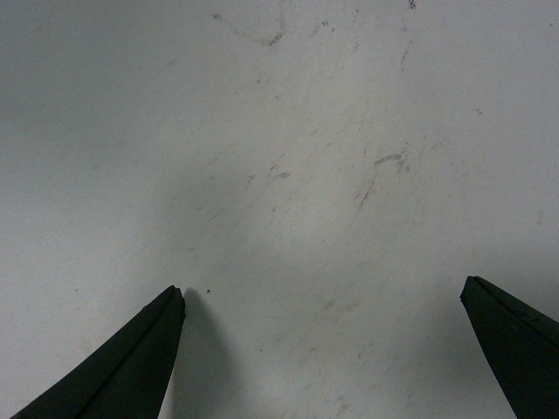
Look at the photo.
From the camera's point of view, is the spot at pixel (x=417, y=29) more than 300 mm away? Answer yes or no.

No.

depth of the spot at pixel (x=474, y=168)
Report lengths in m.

Depth: 0.120 m.

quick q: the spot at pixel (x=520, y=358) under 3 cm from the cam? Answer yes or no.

No.

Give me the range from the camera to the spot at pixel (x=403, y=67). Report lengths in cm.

It's about 12.1 cm away.

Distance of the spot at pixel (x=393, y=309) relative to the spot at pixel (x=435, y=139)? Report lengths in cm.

~5.9 cm

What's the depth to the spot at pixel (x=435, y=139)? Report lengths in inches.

About 4.7 in.

